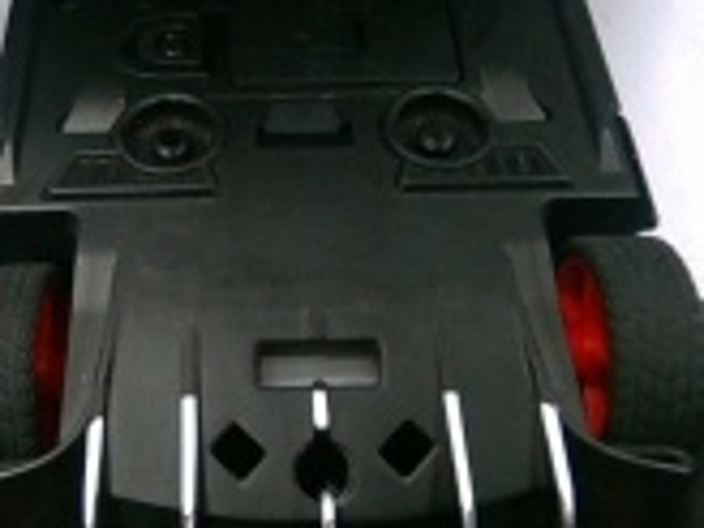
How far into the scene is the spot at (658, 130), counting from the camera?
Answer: 14.4cm.
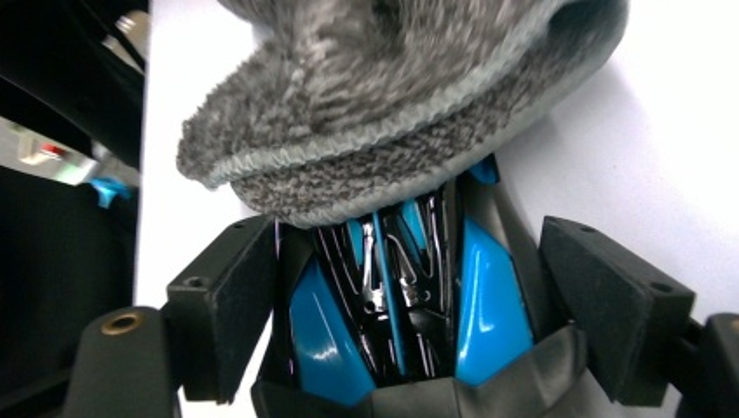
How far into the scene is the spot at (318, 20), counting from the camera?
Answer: 9.1cm.
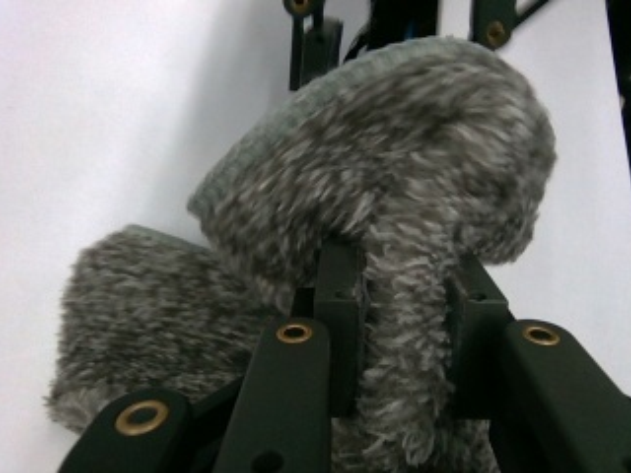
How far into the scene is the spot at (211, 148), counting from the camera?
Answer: 18.6cm.
